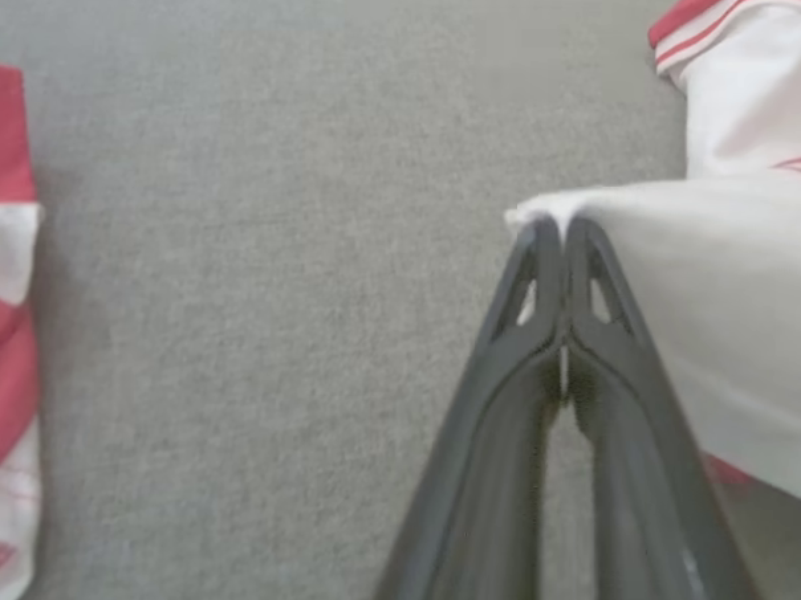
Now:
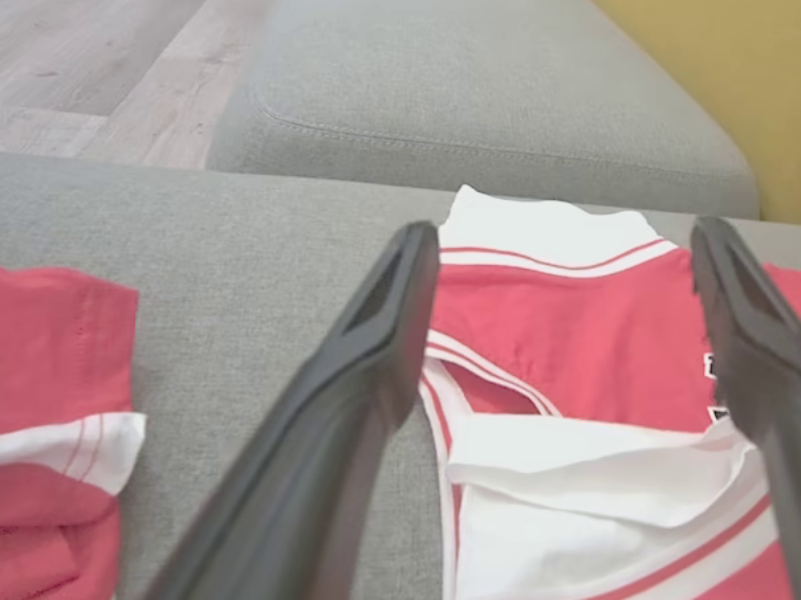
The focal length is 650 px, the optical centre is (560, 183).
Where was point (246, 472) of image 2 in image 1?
on the gripper
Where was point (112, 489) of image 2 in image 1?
[13, 297]
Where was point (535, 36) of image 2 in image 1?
out of view
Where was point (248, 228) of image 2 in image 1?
[178, 17]
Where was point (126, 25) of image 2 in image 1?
out of view
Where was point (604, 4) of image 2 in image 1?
out of view
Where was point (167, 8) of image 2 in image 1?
out of view
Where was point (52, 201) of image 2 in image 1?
out of view
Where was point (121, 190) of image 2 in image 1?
out of view
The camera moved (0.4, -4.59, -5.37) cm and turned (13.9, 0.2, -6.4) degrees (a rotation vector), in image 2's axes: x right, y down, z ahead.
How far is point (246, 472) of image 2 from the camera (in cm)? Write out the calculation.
Same point in image 1: it moves with the camera, so can't triangulate
Depth by eye ≈ 6.2 cm
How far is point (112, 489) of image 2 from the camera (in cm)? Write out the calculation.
Same point in image 1: (13, 297)
Lens distortion: too large to triangulate
Depth by eye ≈ 18.9 cm
